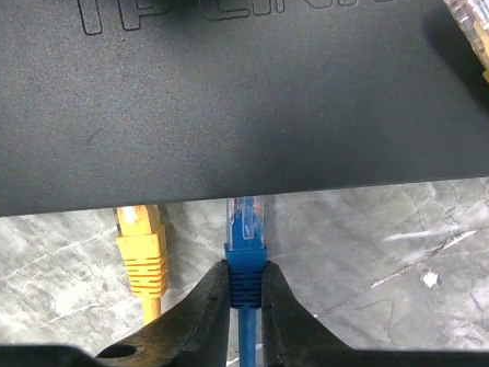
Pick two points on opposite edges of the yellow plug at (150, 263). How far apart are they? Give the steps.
Actual span ≈ 1.3 cm
Opposite edges: (126, 266), (167, 262)
Apparent span = √((167 − 126)² + (266 − 262)²) = 41 px
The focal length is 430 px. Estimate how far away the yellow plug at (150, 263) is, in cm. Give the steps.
Depth = focal length × actual span ÷ apparent span = 430 × 1.3 ÷ 41 = 13.6 cm
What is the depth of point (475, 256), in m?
0.147
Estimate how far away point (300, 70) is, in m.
0.104
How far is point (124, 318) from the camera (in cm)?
16.2
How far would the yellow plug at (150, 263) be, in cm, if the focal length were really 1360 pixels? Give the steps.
Depth = focal length × actual span ÷ apparent span = 1360 × 1.3 ÷ 41 = 43.1 cm
